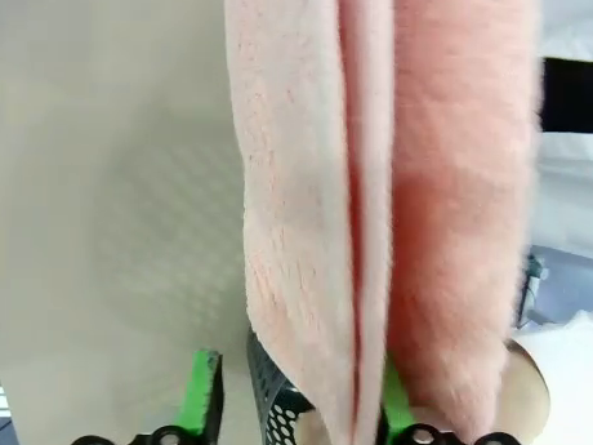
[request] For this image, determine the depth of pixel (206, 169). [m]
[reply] The camera is 0.510 m from pixel (206, 169).
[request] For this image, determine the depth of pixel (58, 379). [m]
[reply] The camera is 0.509 m from pixel (58, 379).
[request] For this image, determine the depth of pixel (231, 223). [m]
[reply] The camera is 0.532 m from pixel (231, 223).
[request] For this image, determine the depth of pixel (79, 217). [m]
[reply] The camera is 0.478 m from pixel (79, 217).
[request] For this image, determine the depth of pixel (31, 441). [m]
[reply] The camera is 0.513 m from pixel (31, 441).
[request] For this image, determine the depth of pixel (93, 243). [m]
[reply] The camera is 0.489 m from pixel (93, 243).
